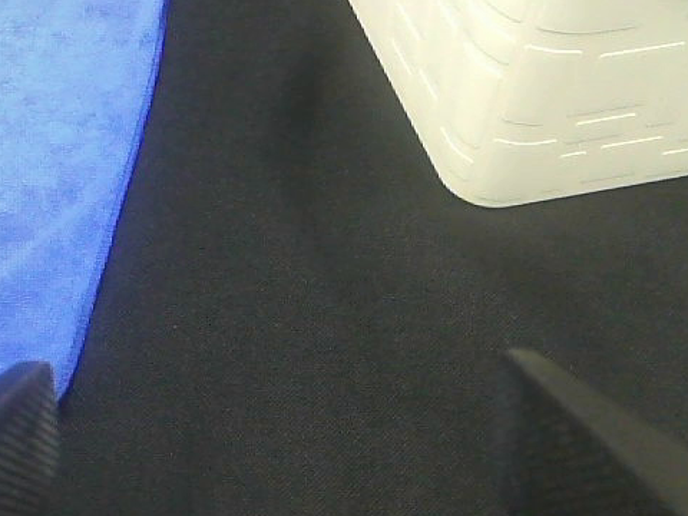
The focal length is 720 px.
Q: Fingertips to the bin located at <541, 62>, what's the distance (inches)? Round it.
A: about 11 in
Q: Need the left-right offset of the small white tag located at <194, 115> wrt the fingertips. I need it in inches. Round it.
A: not in this picture
